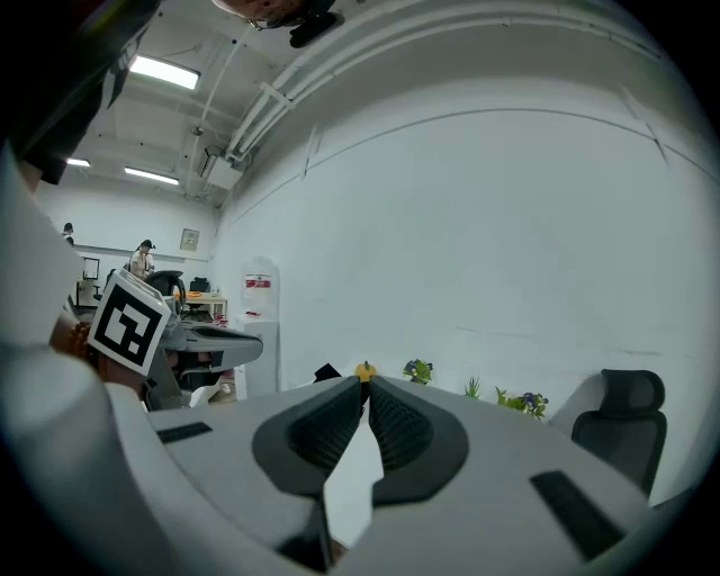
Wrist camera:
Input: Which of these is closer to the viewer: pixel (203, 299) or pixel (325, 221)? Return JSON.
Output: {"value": "pixel (325, 221)"}
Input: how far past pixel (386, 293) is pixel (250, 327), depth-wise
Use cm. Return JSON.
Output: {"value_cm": 33.2}
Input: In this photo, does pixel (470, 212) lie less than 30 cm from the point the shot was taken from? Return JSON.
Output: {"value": false}
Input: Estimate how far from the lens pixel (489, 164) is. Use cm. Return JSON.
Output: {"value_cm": 53.8}
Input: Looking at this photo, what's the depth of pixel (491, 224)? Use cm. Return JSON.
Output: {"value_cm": 54.9}
